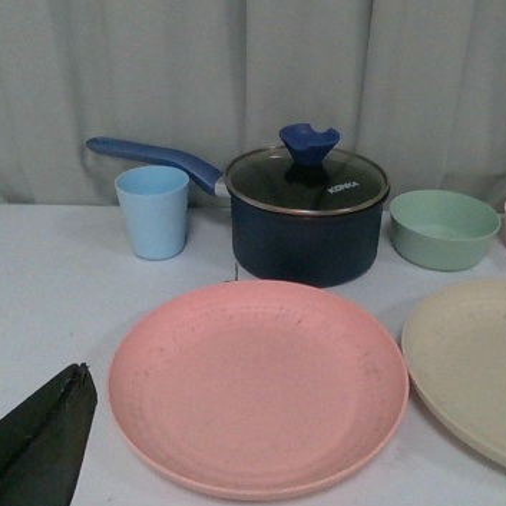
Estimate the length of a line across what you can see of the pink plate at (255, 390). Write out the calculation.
True span ≈ 22.0 cm
Opposite edges: (109, 389), (407, 389)
Span in the image = 407 - 109 = 298 px
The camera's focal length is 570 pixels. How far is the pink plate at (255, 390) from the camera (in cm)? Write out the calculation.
Distance from the camera = focal length × true span / span in the image = 570 × 22.0 / 298 = 42.1 cm
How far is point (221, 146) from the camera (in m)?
0.659
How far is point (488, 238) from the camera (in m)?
0.586
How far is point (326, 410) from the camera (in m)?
0.435
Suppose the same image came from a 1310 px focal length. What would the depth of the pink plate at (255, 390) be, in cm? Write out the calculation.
Distance from the camera = focal length × true span / span in the image = 1310 × 22.0 / 298 = 96.7 cm
